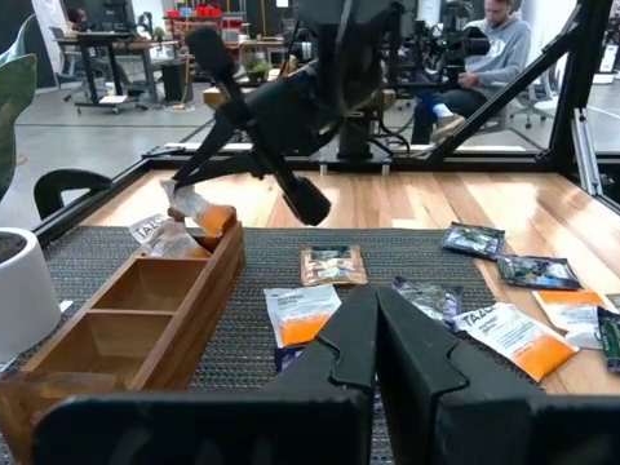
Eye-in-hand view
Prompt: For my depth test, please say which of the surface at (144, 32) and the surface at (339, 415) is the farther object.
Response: surface at (144, 32)

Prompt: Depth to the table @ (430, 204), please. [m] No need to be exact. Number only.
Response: 0.60

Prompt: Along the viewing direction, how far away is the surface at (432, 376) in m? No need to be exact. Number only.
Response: 0.06

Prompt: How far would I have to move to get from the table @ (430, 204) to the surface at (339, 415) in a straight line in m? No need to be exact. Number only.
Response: 0.59

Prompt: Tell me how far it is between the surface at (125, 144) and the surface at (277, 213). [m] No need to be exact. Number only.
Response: 3.03

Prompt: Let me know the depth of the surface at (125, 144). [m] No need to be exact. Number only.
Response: 3.24

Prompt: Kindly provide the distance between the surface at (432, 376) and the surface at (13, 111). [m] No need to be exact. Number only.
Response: 0.31

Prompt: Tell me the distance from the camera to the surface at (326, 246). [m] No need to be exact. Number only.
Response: 0.48

